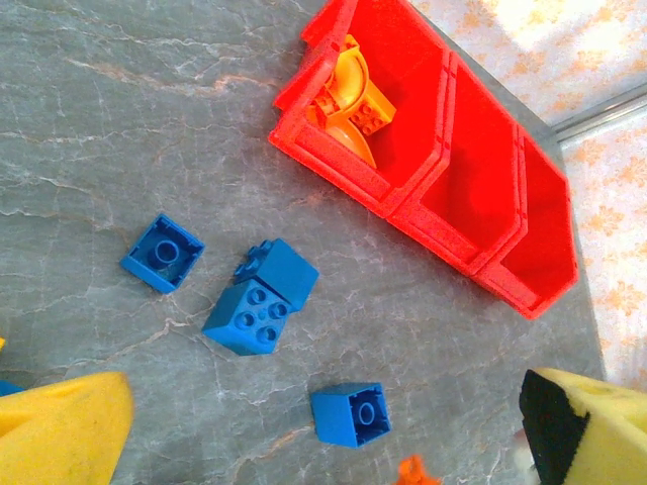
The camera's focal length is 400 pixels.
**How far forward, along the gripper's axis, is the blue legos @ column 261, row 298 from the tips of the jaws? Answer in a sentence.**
Looking down the gripper's axis, the fingertips are behind the blue legos @ column 261, row 298 by 12.4 cm.

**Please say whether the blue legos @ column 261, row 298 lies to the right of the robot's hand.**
Nope

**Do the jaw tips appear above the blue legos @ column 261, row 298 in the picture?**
Nope.

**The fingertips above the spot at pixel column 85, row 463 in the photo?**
Yep.

